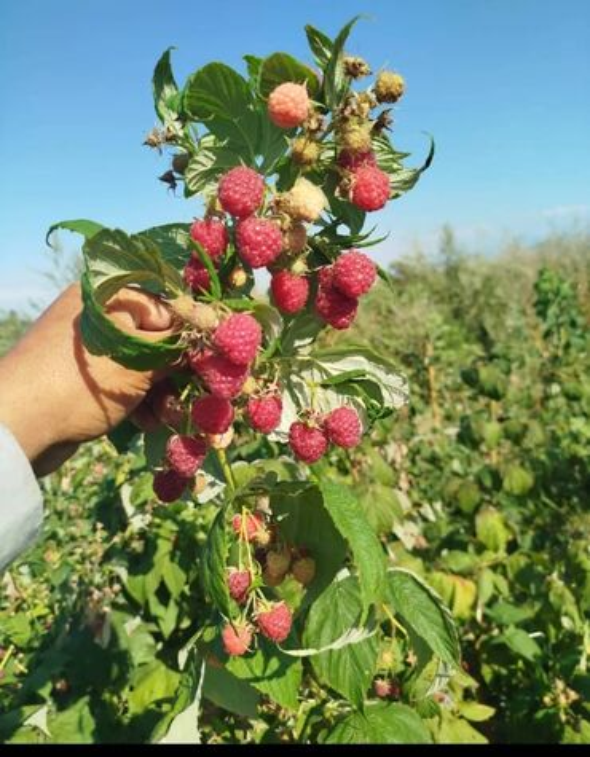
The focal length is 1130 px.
Need the red raspberry at (219, 373)'s length. Measure in centimeters. Reply in plain English.
Judging from the image, the red raspberry at (219, 373) is about 2.4 cm long.

Find the depth of the cluster of raspberries at (252, 580). Measure in centimeters. Reply in plain English.
Relative to the camera, the cluster of raspberries at (252, 580) sits at a depth of 47.0 cm.

Check whether the width of the cluster of raspberries at (252, 580) is under 1.4 cm. (yes/no)
no

